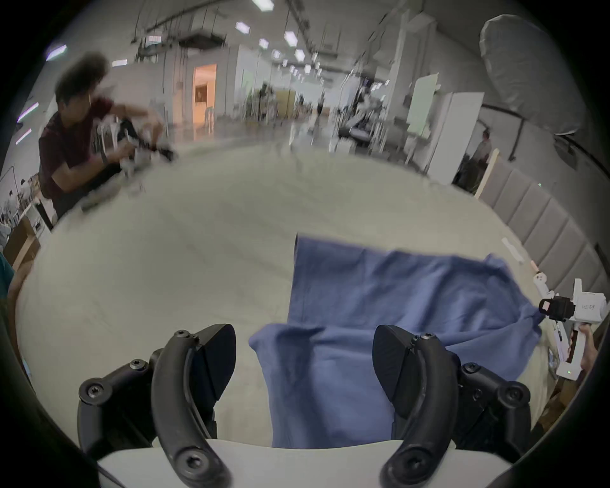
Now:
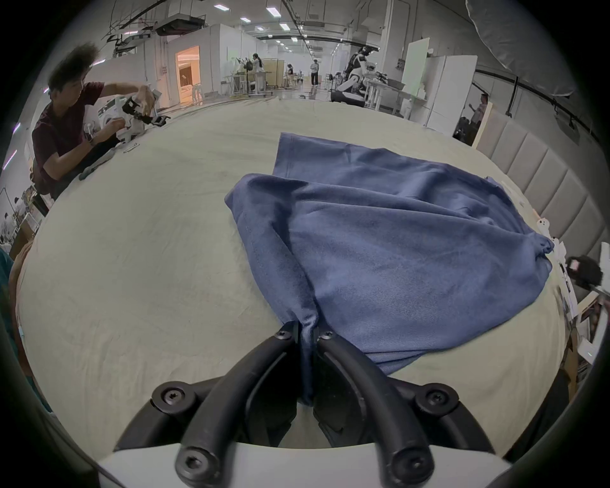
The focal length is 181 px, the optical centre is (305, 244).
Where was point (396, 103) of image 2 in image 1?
[400, 141]
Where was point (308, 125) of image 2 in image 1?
[321, 201]
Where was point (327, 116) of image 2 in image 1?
[338, 183]
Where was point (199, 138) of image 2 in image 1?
[209, 207]
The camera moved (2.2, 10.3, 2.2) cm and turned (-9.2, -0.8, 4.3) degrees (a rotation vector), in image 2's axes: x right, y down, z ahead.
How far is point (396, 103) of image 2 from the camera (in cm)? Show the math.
In image 1: (400, 141)
Lens distortion: too large to triangulate
Estimated depth ≈ 346.2 cm
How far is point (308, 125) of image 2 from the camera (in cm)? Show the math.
In image 1: (321, 201)
Lens distortion: too large to triangulate
Estimated depth ≈ 33.5 cm
